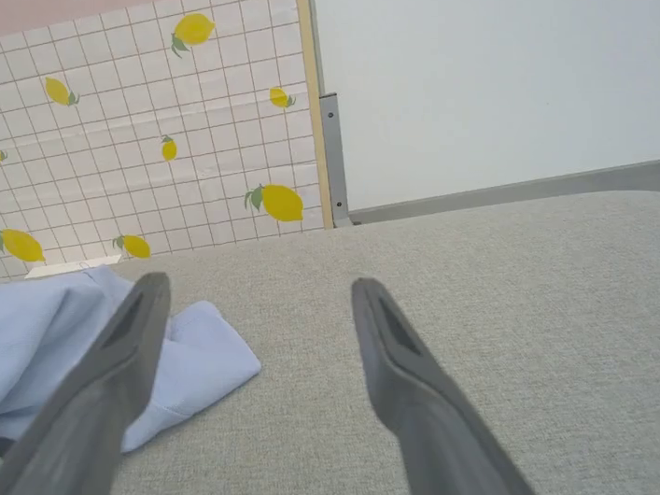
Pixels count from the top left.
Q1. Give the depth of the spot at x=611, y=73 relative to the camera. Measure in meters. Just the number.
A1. 1.054

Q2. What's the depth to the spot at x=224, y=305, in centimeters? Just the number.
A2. 34.1

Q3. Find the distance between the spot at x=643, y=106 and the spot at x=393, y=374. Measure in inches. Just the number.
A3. 49.0

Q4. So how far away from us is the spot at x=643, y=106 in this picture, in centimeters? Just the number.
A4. 109.6

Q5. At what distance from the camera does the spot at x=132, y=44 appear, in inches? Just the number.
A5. 28.7

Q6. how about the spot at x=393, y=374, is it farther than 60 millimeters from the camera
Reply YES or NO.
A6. YES

